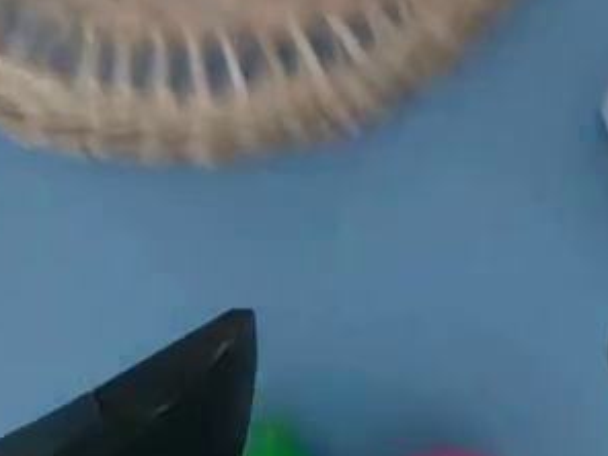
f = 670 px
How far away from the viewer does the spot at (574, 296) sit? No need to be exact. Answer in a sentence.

It's roughly 269 millimeters from the lens.

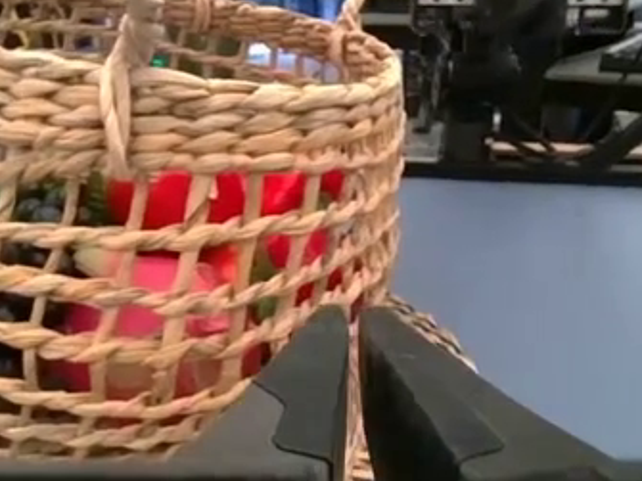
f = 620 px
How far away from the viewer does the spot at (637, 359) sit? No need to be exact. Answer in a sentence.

It's roughly 406 millimeters from the lens.

